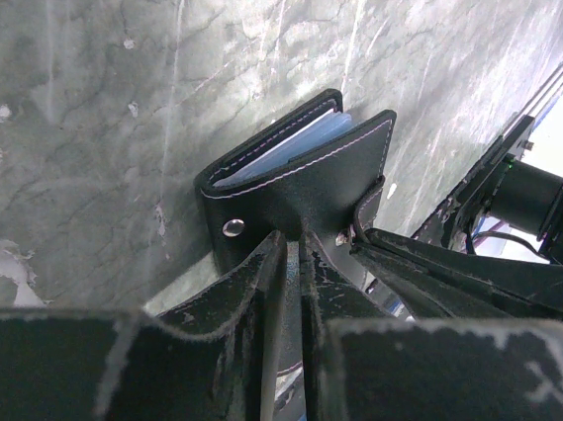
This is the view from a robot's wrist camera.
**How far off is the black leather holder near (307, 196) from the hand's fingertips? Reply in plain English.**
The black leather holder is located 0.016 meters from the end effector's fingertips.

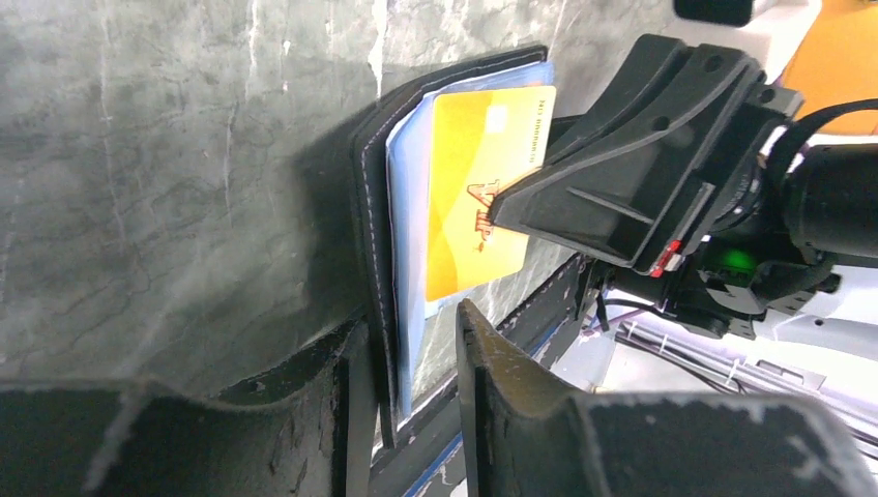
**How far off is the black card holder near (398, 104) from the hand's fingertips? Reply in plain English.**
The black card holder is located 0.064 meters from the end effector's fingertips.

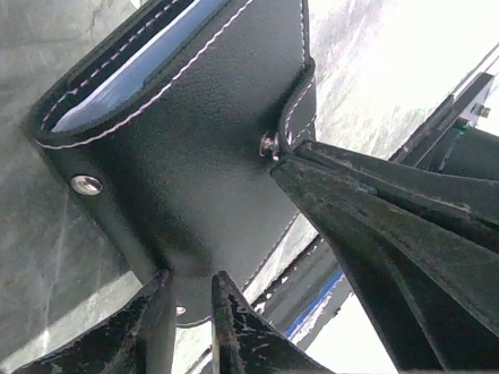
**How far off is the black leather holder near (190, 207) from the hand's fingertips? Reply in plain English.**
The black leather holder is located 0.027 meters from the end effector's fingertips.

